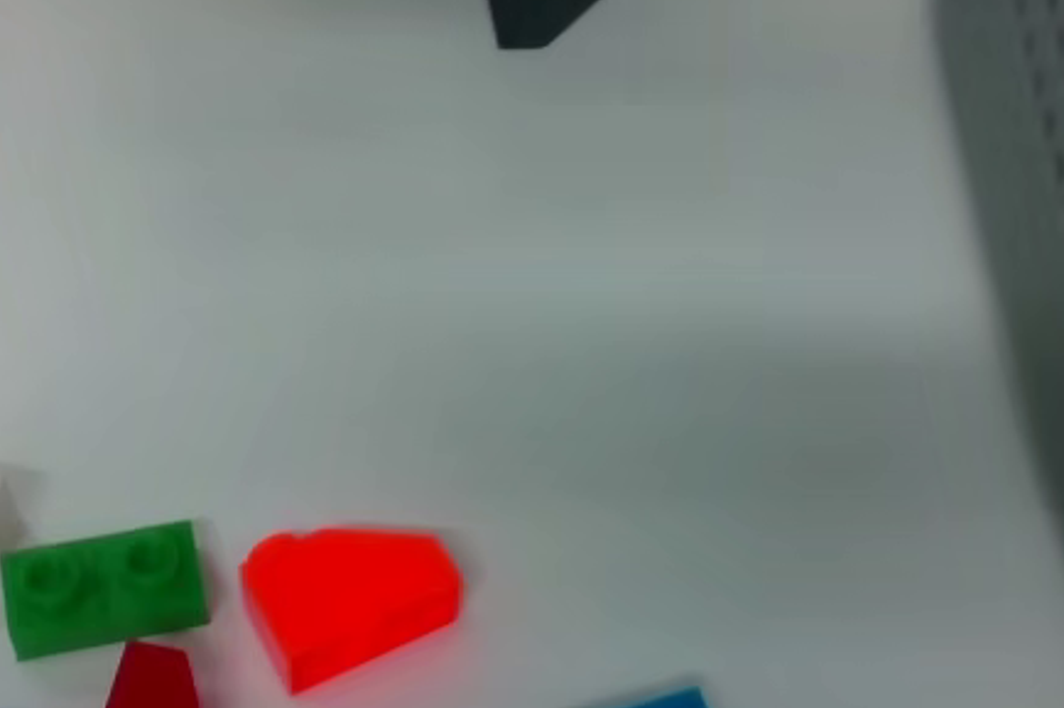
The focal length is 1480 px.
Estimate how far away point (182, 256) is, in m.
0.282
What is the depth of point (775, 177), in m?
0.303
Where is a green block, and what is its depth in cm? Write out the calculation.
Position in the image: (118, 586)
Edge pixels: (5, 609), (200, 570)
Apparent size = sqrt((200 - 5)^2 + (609 - 570)^2) = 199 px
Real size ≈ 3.0 cm
Distance from the camera = focal length * real size / apparent size = 1480 * 3.0 / 199 = 22.3 cm
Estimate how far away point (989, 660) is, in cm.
25.1
